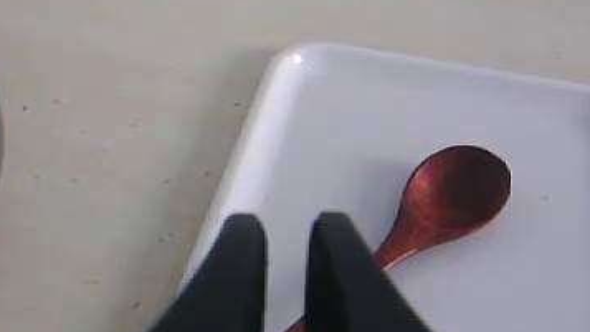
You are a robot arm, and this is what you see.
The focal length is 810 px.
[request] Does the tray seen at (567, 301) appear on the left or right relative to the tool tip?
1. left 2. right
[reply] 2.
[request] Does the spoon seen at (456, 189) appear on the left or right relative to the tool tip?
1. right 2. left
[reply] 1.
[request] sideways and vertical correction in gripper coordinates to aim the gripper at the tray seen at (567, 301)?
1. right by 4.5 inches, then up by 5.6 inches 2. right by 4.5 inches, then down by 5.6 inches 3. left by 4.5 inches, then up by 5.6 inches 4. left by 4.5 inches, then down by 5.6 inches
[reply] 2.
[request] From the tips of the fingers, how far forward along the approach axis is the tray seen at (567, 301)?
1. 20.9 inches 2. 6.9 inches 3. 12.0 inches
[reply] 2.
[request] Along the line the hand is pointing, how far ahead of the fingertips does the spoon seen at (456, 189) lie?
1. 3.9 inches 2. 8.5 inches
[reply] 2.
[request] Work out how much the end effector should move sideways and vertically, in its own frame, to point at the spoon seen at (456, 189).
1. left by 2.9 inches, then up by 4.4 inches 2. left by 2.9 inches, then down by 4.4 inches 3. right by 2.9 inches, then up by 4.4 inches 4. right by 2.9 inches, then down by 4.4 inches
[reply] 4.
